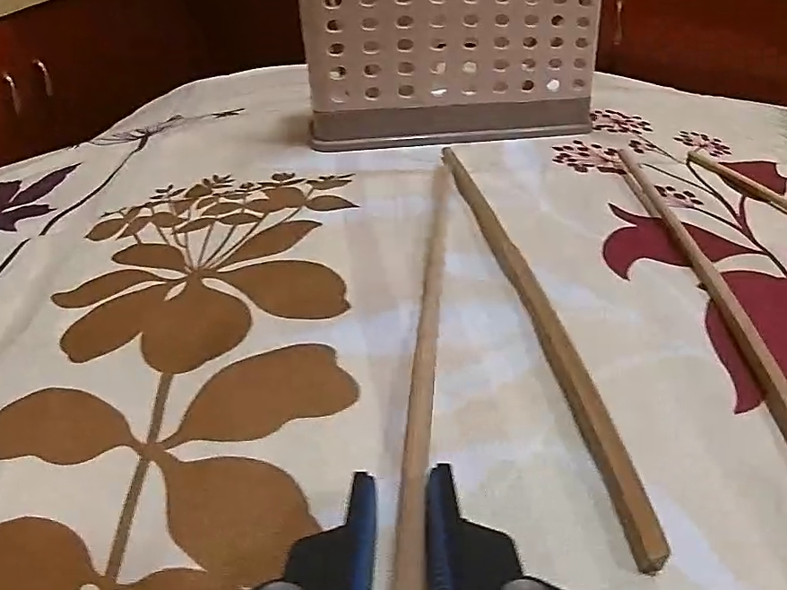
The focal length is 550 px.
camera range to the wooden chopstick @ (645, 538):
0.115 m.
